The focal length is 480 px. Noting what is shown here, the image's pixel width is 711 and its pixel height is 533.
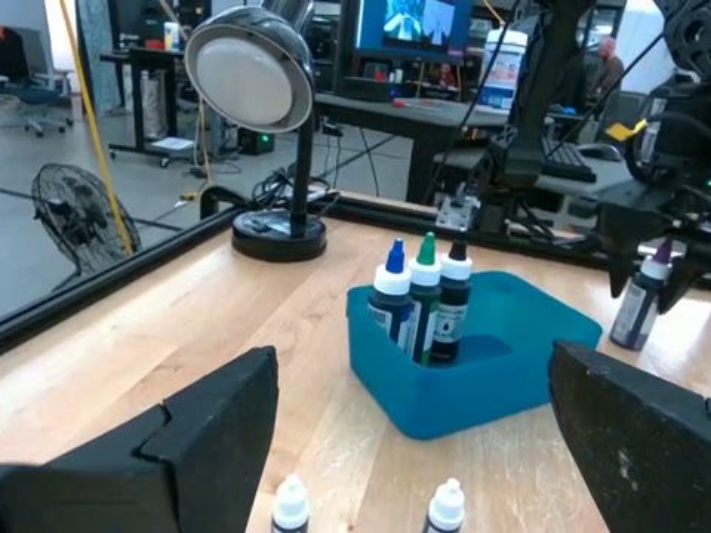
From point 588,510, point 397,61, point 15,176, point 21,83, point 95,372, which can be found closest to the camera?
point 588,510

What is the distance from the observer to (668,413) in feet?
0.225

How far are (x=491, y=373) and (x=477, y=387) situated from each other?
0.013 metres

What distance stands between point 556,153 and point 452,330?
77.9 cm

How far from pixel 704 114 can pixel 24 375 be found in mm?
578

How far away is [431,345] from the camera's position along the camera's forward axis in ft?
1.363

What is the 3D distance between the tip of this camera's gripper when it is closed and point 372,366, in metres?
0.267

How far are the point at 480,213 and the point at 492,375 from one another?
0.433 meters

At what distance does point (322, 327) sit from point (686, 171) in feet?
1.161

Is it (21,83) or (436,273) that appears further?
(21,83)

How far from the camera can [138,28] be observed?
11.668 feet

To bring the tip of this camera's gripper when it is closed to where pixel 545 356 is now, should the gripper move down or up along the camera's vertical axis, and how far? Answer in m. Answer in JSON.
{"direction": "down", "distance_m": 0.048}

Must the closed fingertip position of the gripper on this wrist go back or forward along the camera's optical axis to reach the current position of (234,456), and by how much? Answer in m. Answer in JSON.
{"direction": "back", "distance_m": 0.029}

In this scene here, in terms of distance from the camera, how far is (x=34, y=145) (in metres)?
3.861

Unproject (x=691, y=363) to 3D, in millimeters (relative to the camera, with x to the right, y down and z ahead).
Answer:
(338, 98, 470)

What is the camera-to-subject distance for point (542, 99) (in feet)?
2.042

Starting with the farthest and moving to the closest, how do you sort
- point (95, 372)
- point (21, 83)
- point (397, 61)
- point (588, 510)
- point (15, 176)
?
point (21, 83), point (15, 176), point (397, 61), point (95, 372), point (588, 510)

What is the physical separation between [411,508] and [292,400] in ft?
0.415

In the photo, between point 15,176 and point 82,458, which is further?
point 15,176

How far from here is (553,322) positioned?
0.416 metres

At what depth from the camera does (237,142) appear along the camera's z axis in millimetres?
4035

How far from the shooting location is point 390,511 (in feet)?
0.932

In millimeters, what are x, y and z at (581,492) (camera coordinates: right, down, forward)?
(148, 148, 308)

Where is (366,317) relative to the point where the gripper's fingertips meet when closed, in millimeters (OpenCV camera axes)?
(-4, 19, 259)

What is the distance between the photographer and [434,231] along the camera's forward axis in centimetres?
74.5

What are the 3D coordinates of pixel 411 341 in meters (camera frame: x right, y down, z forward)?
(0.047, 0.063, 0.403)
